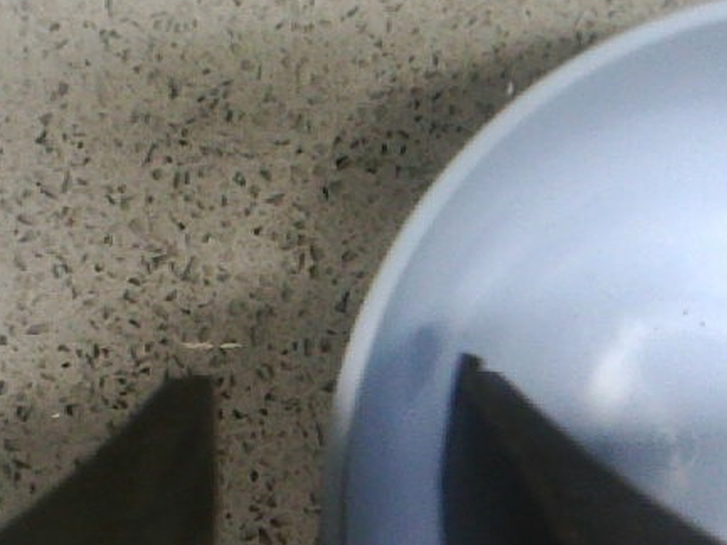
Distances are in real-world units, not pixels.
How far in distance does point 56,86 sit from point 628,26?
0.112 m

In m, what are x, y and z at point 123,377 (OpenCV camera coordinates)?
(-0.045, 0.020, 0.153)

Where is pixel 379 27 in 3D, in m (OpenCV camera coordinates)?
(0.003, -0.048, 0.161)

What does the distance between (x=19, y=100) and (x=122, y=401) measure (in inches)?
2.39

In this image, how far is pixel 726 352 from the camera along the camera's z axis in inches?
6.35

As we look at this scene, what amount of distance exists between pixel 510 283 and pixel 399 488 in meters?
0.040

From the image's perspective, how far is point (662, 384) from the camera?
16.0 cm

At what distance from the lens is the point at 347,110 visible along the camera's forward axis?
0.159 metres

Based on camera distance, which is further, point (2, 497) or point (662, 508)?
point (2, 497)

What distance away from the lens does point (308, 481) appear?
0.507ft

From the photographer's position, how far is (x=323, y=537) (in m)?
0.100

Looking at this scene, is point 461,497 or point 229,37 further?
point 229,37

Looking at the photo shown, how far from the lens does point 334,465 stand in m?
0.100

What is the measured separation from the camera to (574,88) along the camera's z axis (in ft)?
0.348

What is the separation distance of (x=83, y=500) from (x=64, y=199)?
86 mm

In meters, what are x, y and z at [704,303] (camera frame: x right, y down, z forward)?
(0.064, 0.006, 0.159)

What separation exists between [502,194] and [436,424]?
39 mm

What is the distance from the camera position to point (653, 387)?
16.0cm

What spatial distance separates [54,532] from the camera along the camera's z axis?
7.7 centimetres

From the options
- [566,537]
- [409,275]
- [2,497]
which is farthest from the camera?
[2,497]

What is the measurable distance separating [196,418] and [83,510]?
0.082 feet

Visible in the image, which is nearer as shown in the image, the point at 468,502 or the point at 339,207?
the point at 468,502

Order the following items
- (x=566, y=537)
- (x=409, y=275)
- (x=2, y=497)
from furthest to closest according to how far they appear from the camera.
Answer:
(x=2, y=497)
(x=409, y=275)
(x=566, y=537)
